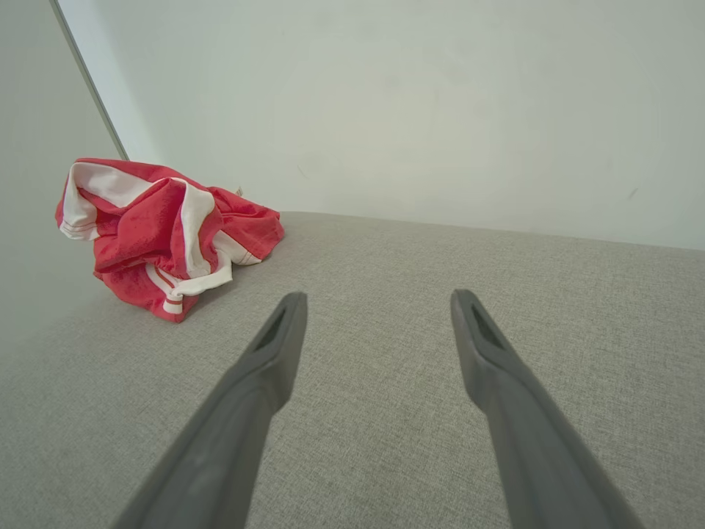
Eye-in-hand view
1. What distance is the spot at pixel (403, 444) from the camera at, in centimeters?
18.2cm
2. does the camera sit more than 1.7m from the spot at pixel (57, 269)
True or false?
False
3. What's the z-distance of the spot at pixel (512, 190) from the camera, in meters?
0.527m
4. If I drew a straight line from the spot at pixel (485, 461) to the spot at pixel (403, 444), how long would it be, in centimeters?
4.3cm
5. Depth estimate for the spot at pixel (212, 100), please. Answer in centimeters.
84.7cm
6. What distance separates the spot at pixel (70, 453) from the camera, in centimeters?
25.1cm
